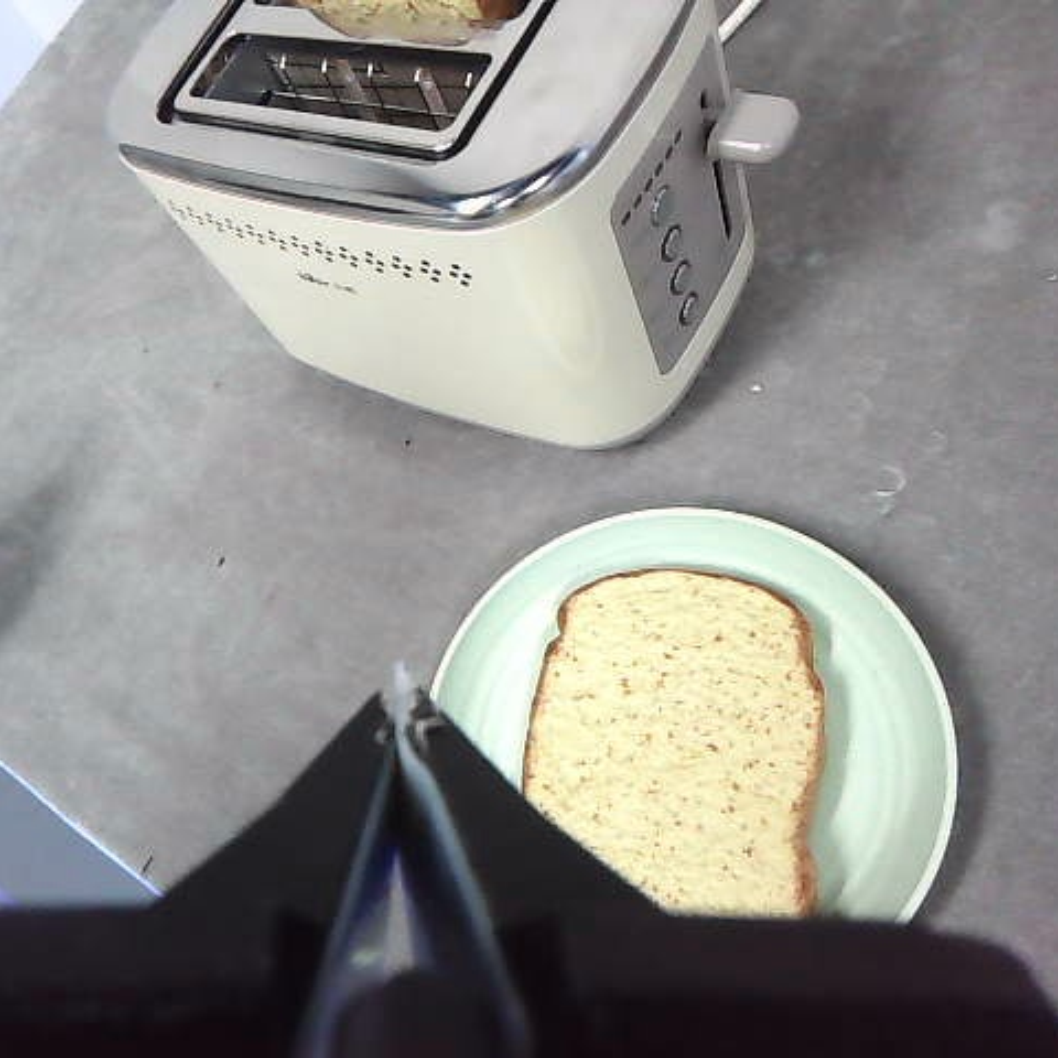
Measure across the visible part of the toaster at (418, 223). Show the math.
Actual span ≈ 26.2 cm
Edge pixels: (177, 223), (750, 223)
Span in pixels = 750 − 177 = 573 px
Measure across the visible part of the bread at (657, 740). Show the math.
Actual span ≈ 11.2 cm
Edge pixels: (530, 734), (820, 749)
Span in pixels = √((820 − 530)² + (749 − 734)²) = 290 px
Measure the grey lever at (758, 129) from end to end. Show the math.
Actual span ≈ 2.7 cm
Edge pixels: (717, 123), (792, 134)
Span in pixels = √((792 − 717)² + (134 − 123)²) = 76 px
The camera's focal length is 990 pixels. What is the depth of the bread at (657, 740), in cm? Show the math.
Depth = focal length × actual span ÷ span in pixels = 990 × 11.2 ÷ 290 = 38.2 cm
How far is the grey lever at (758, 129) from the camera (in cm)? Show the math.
Depth = focal length × actual span ÷ span in pixels = 990 × 2.7 ÷ 76 = 35.2 cm
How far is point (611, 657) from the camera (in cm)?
41.5
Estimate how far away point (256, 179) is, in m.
0.396
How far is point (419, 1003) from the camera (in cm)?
8.8
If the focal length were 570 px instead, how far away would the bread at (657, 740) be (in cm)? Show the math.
Depth = focal length × actual span ÷ span in pixels = 570 × 11.2 ÷ 290 = 22.0 cm
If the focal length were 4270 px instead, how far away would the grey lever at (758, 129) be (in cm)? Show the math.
Depth = focal length × actual span ÷ span in pixels = 4270 × 2.7 ÷ 76 = 151.7 cm
